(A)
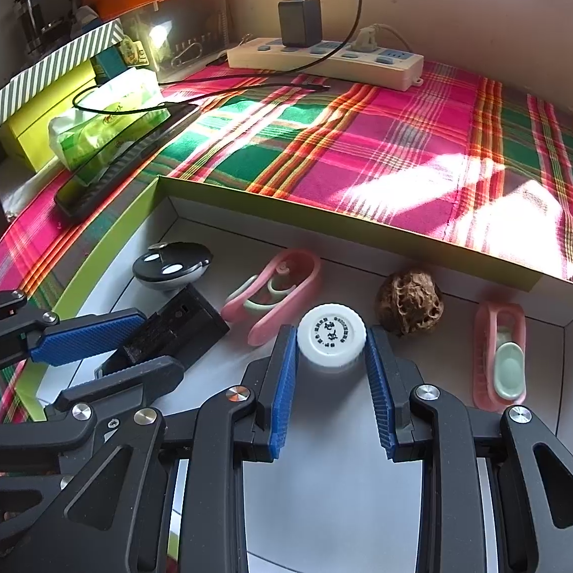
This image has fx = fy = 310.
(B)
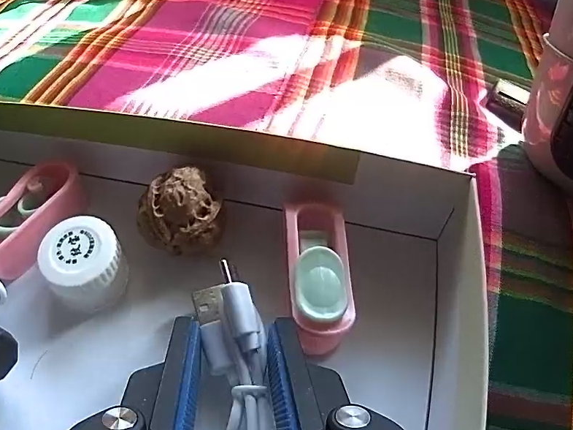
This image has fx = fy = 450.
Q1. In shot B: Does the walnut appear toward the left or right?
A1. left

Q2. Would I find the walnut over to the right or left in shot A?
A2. right

